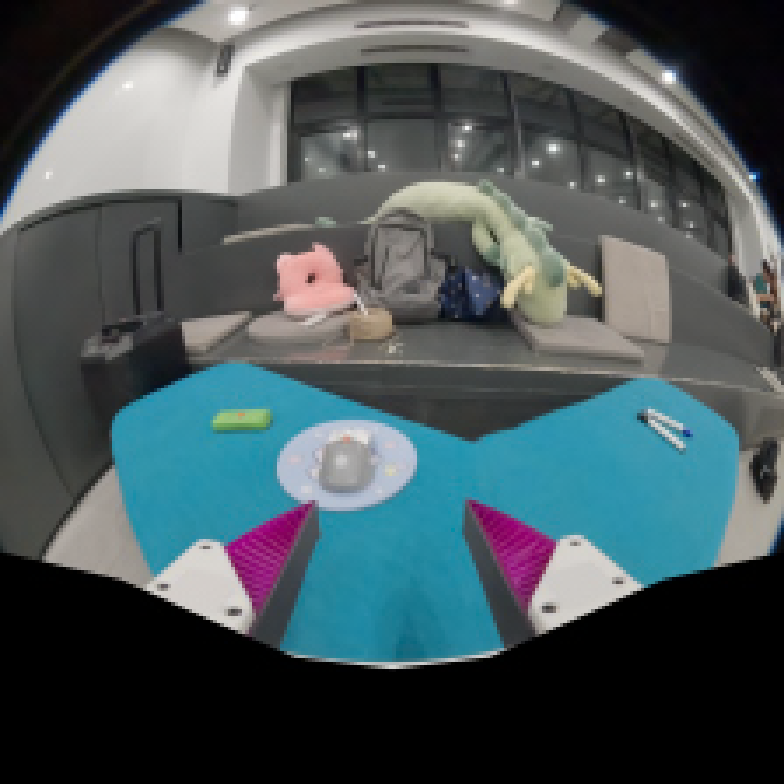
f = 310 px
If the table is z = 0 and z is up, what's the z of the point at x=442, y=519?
0.0cm
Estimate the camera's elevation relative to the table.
27.7cm
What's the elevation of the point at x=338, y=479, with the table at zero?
2.7cm
